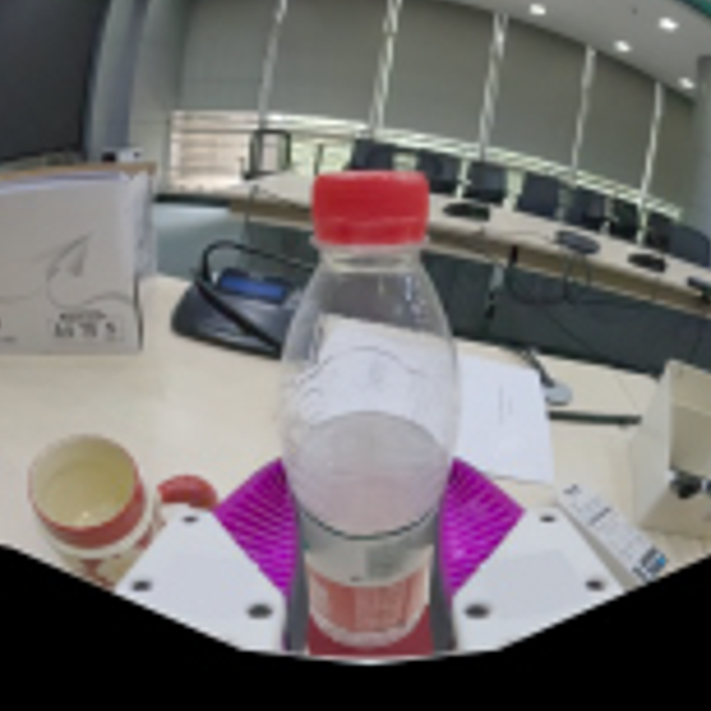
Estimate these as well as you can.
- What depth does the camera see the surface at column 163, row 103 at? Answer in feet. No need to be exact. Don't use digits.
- twelve feet
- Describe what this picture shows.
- A gripper with purple ribbed fingers holds a clear plastic bottle with a red cap over a light-coloured table, with a mug, boxes and papers around it and rows of chairs behind.
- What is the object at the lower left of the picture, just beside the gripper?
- It is a red and white mug with a red handle.
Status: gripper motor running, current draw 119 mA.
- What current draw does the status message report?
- 119 mA
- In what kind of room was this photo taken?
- A conference or meeting room
